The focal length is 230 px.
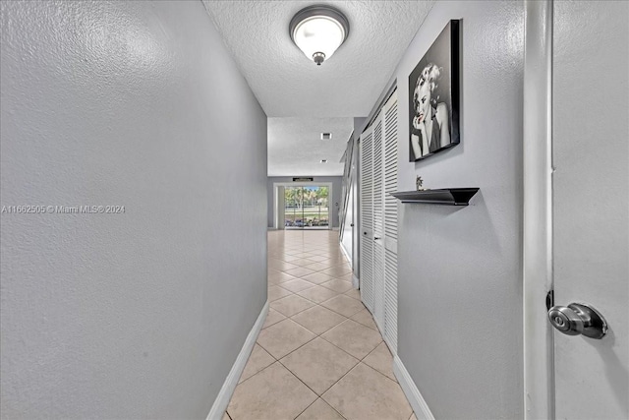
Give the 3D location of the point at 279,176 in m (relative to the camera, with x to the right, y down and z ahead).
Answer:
(-1.53, -1.46, 10.10)

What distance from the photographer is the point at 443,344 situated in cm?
107

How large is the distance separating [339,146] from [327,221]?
606 cm

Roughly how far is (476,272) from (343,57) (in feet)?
4.77

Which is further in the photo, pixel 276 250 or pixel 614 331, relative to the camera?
pixel 276 250

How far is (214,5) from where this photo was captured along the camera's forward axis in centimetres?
109

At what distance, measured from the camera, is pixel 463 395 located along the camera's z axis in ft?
3.04

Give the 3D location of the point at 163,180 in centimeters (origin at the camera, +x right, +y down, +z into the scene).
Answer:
(-53, -10, 82)

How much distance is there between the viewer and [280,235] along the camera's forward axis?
28.5 ft

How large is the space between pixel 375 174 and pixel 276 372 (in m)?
1.84

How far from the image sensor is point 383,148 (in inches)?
78.5

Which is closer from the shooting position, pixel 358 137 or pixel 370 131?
pixel 370 131

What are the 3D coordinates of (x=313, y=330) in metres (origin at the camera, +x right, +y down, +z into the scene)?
(-0.01, 1.13, 2.17)

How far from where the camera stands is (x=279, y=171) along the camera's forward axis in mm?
8711

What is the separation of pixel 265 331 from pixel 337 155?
4.68 meters

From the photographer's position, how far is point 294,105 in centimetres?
224

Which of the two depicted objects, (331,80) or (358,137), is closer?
(331,80)

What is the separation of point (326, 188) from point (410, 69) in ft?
29.6

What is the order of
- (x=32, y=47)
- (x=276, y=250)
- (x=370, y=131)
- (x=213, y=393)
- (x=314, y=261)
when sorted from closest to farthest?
(x=32, y=47), (x=213, y=393), (x=370, y=131), (x=314, y=261), (x=276, y=250)

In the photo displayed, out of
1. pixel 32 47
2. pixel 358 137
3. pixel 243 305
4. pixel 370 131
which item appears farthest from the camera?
pixel 358 137

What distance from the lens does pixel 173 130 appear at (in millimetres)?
870

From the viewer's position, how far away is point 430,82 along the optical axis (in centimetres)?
109

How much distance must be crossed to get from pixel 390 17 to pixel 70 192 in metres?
1.49
